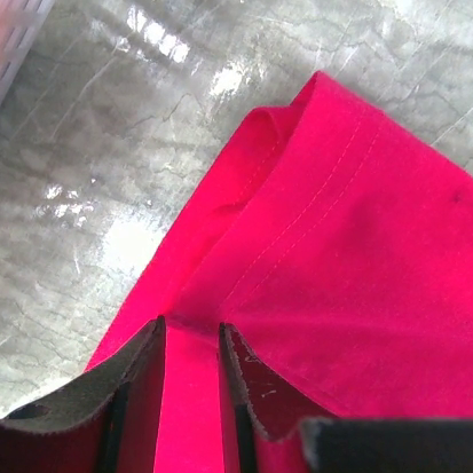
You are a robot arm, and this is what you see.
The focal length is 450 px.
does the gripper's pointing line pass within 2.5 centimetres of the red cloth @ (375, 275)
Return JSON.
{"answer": false}
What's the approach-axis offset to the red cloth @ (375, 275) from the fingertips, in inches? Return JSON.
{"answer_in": 0.5}
